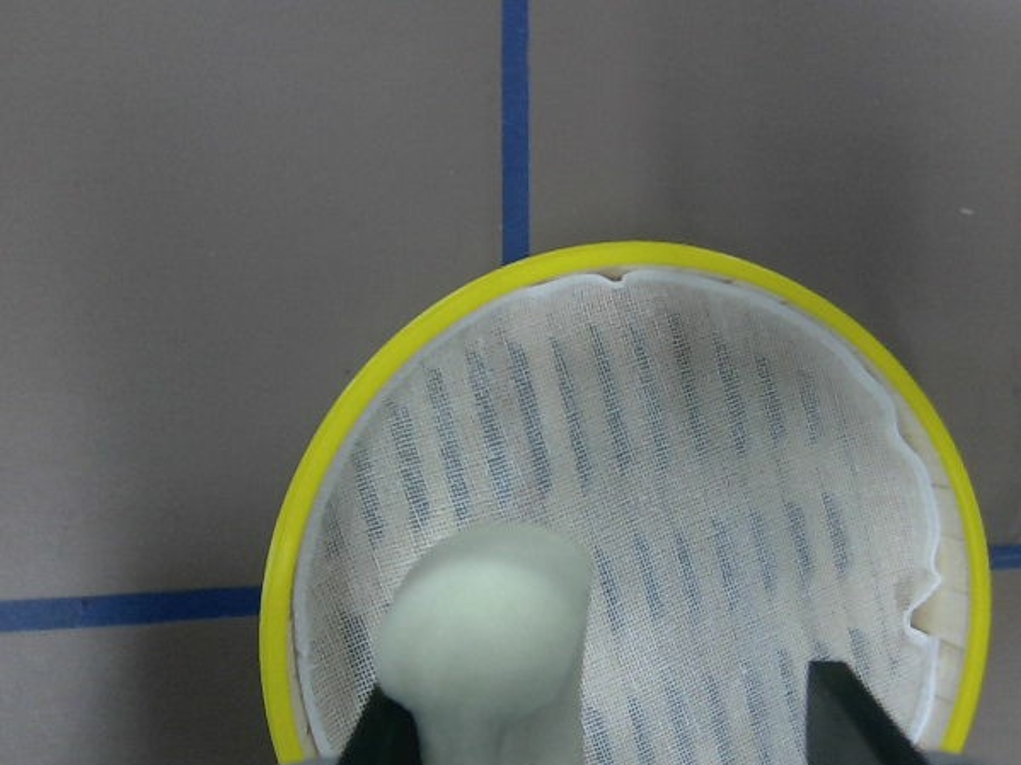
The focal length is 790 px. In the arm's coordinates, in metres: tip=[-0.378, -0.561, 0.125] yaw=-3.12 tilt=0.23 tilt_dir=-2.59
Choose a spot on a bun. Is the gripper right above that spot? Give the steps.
Bun: pixel (491, 655)
Going straight down, the gripper lands at: (589, 666)
Error right in the picture ≈ -0.024 m
Error up in the picture ≈ 0.009 m
Picture right, in the arm's axes = (cos(yaw), sin(yaw)) = (cos(-3.12), sin(-3.12)) = (-1.000, -0.022)
Picture up, in the arm's axes = (-sin(yaw), cos(yaw)) = (0.022, -1.000)
Move = error right · picture right + error up · picture up = -0.024 · (-1.000, -0.022) + 0.009 · (0.022, -1.000) = (0.024, -0.008) m
New position = tip + move = (-0.378, -0.561) + (0.024, -0.008) = (-0.354, -0.569) m
Length of the move = √(0.024² + (-0.008)²) = 0.025 m
Lined up (within 0.02 m)? 0.025 ≥ 0.02, so no
